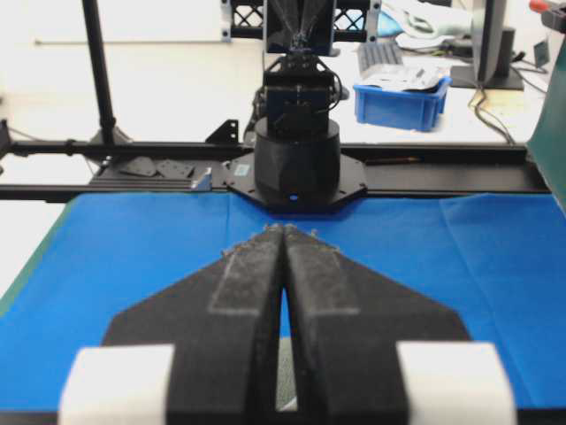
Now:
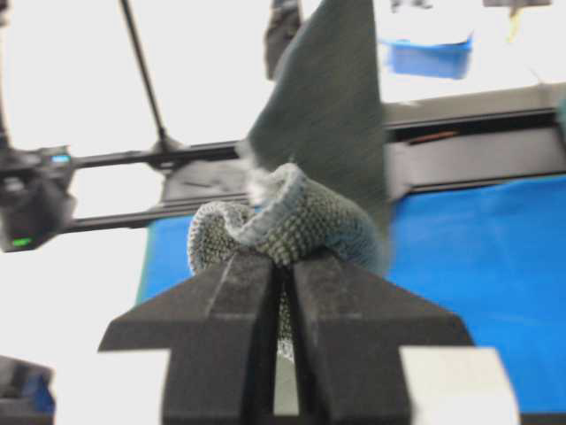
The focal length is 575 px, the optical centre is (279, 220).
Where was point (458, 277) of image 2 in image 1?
[409, 265]
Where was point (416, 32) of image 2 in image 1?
[387, 84]
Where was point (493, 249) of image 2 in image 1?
[452, 246]
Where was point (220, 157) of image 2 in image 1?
[166, 156]
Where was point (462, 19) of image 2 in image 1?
[432, 78]
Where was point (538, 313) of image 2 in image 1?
[500, 303]
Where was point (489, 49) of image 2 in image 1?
[458, 113]
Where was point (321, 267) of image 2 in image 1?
on the gripper
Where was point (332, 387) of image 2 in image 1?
on the gripper
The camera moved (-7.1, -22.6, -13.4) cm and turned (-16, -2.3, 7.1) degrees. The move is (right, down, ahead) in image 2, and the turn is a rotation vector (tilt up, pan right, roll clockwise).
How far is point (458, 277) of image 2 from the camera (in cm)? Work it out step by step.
Match in image 1: (409, 265)
Lens distortion: small
Without the rotation = (409, 265) rotated by (16, 2.3, -7.1) degrees = (431, 84)
Shift in y = 84 - 277 = -193 px
Pixels from centre = 84 - 220 = -136 px
Depth = (focal length * move down - pixels from centre * move ahead) / shift = (575 * (-22.6) - (-136) * (-13.4)) / (-193) = (-12995 - 1822.4) / (-193) = -14817.4 / (-193) = 76.8 cm
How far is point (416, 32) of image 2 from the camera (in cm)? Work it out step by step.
Match in image 1: (387, 84)
Lens distortion: small
Without the rotation = (387, 84) rotated by (16, 2.3, -7.1) degrees = (395, -121)
Shift in y = -121 - 32 = -153 px
Pixels from centre = -121 - 220 = -341 px
Depth = (focal length * move down - pixels from centre * move ahead) / shift = (575 * (-22.6) - (-341) * (-13.4)) / (-153) = (-12995 - 4569.4) / (-153) = -17564.4 / (-153) = 114.8 cm
